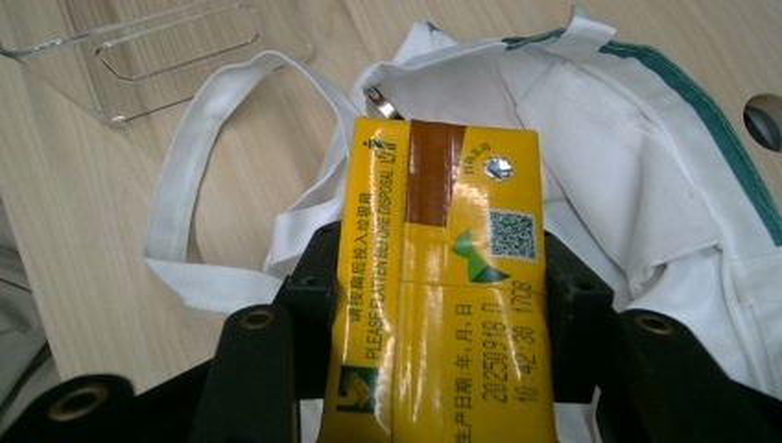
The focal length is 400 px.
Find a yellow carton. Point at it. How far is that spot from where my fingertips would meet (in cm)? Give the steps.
Where the fingertips would meet: pixel (422, 244), depth ≈ 11.2 cm
Yellow carton: pixel (441, 371), depth ≈ 7.1 cm
Ahead = object depth − fingertip depth = 7.1 − 11.2 = -4.1 cm
Right of the fingertips ≈ 0.0 cm
Down from the fingertips ≈ 2.0 cm
Total distance = √(ahead² + right² + down²) = √((-4.1)² + 0.0² + 2.0²) = 4.6 cm
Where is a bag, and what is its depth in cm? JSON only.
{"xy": [661, 209], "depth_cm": 22.0}
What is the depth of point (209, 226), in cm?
25.5
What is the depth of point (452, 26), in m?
0.30
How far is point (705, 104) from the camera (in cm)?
21.9
